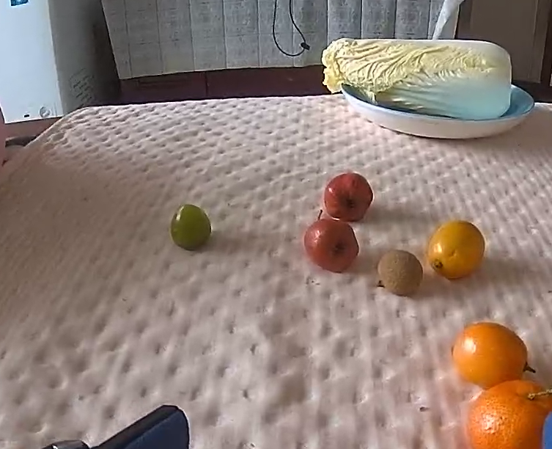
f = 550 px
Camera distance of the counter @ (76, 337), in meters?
About 0.283 meters.
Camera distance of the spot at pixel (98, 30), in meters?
About 1.962 meters.
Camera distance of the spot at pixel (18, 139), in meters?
About 0.587 meters.
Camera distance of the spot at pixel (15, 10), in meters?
About 1.555 meters.
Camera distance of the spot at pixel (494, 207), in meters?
About 0.385 meters.
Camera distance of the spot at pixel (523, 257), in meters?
About 0.326 meters.
